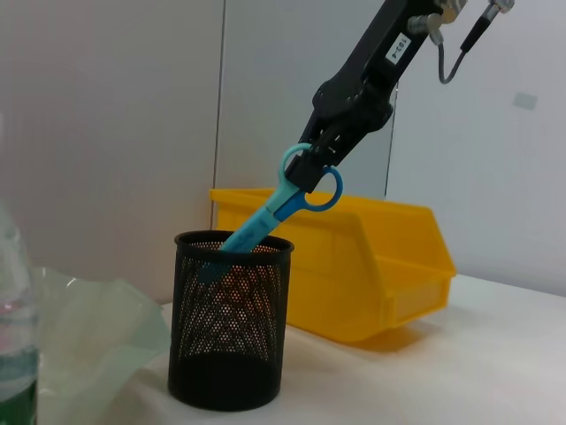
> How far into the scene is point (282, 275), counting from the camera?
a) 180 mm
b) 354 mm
b
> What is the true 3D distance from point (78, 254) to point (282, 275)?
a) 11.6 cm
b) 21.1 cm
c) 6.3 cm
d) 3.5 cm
b
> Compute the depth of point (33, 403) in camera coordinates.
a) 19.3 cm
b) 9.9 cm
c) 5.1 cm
a
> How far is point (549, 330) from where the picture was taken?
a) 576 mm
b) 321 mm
a
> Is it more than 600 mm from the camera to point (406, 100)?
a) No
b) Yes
b
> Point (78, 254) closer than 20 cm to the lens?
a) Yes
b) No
b
